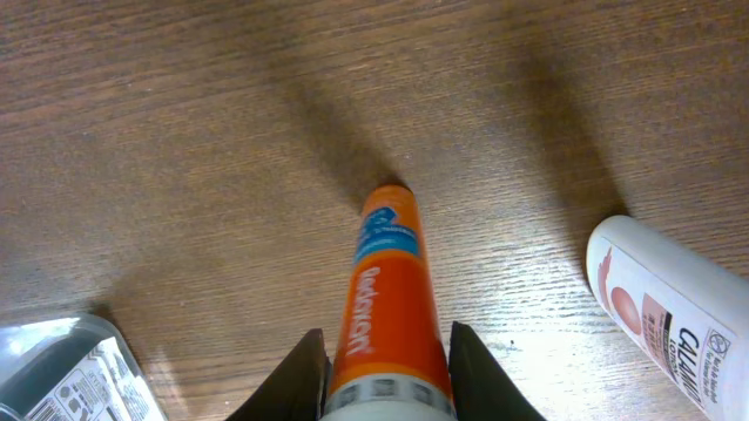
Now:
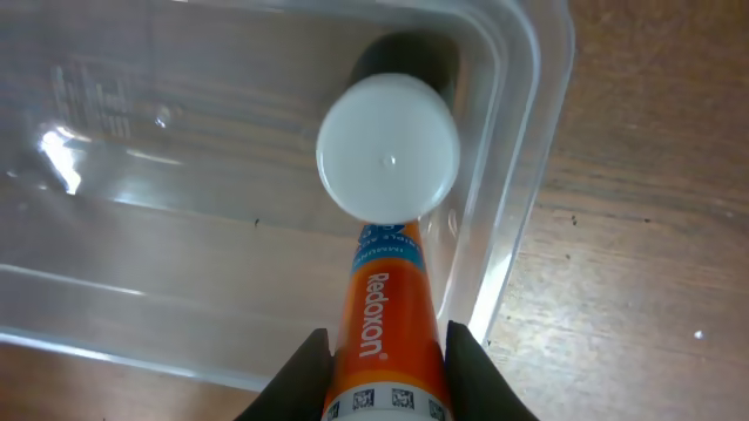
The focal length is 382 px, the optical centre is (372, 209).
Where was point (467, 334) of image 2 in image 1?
on the gripper
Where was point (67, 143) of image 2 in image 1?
out of view
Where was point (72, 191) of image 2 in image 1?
out of view
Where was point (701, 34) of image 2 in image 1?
[261, 257]
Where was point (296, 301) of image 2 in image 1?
out of view
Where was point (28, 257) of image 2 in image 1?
out of view
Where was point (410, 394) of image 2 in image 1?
moved
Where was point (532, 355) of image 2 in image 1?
out of view
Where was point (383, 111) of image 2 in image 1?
out of view
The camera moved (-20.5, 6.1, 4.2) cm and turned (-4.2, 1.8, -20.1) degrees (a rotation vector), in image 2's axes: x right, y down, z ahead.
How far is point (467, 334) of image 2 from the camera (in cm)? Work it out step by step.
Match in image 1: it moves with the camera, so can't triangulate
Depth by eye ≈ 8.6 cm
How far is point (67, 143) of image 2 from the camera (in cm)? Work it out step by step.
Match in image 1: out of view, so can't triangulate
Depth by eye ≈ 21.3 cm
